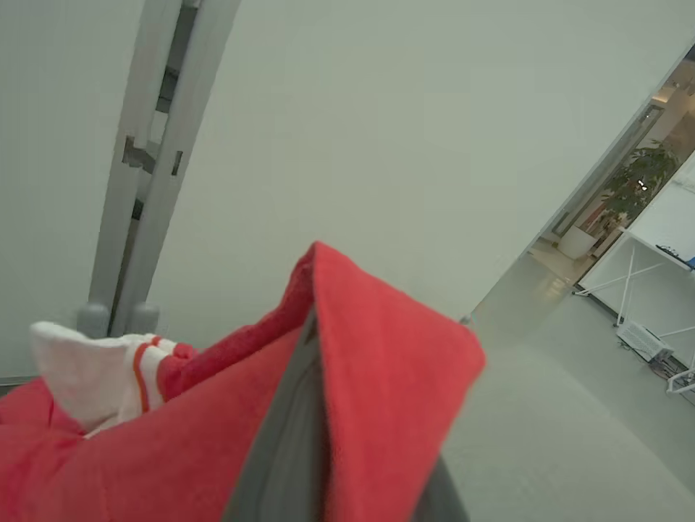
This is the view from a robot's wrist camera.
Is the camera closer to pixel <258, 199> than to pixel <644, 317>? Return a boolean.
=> True
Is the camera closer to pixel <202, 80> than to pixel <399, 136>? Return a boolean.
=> True
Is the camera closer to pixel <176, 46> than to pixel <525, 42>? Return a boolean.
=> True
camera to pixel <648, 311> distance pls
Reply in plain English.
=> Somewhere near 2.776 meters.
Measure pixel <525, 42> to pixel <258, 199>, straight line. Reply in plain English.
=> About 0.531 meters apart.
